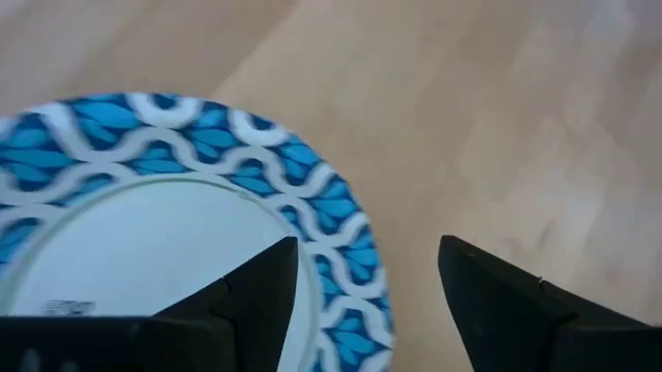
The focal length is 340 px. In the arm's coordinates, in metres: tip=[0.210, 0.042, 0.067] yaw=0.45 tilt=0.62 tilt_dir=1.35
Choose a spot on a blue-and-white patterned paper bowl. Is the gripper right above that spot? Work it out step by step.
Blue-and-white patterned paper bowl: at (95, 144)
Spot straight below the gripper: (316, 243)
Error right in the picture ≈ -0.086 m
Error up in the picture ≈ 0.037 m
Picture right, in the arm's axes = (cos(yaw), sin(yaw)) = (cos(0.45), sin(0.45)) = (0.900, 0.435)
Picture up, in the arm's axes = (-sin(yaw), cos(yaw)) = (-0.435, 0.900)
Move = error right * picture right + error up * picture up = -0.086 * (0.900, 0.435) + 0.037 * (-0.435, 0.900) = (-0.093, -0.004) m
Goal = tip + move = (0.210, 0.042) + (-0.093, -0.004) = (0.117, 0.038) m
Distance to move = sqrt((-0.093)^2 + (-0.004)^2) = 0.093 m
Lined up (within 0.02 m)? 0.093 >= 0.02, so no
